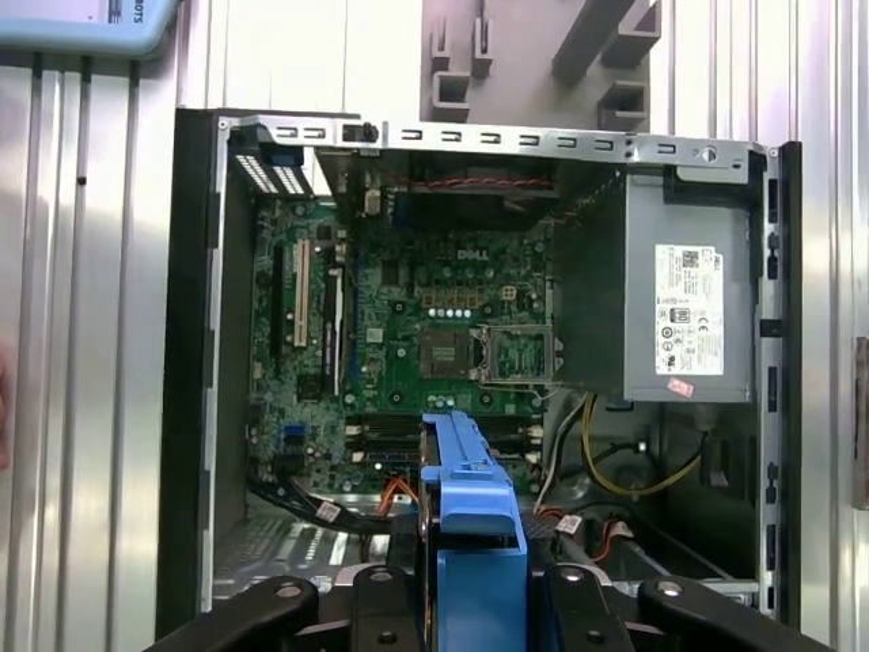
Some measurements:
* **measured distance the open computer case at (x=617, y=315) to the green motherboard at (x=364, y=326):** 207 mm
